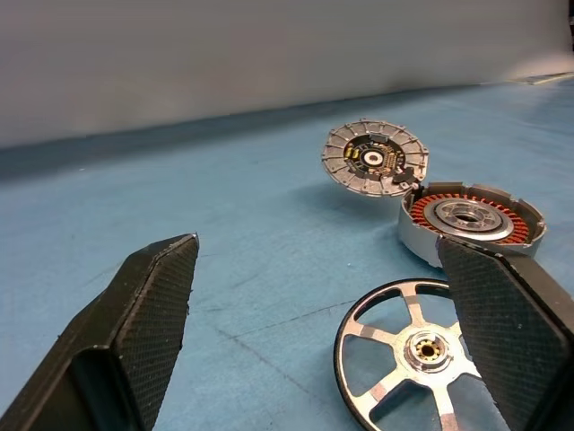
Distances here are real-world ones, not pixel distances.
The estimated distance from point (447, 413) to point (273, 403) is 0.08 m.
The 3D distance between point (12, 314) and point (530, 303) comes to 0.30 m.
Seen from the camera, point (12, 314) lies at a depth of 0.24 m.
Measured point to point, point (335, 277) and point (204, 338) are 0.10 m apart.
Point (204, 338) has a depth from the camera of 0.22 m.
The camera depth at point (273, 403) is 0.18 m.
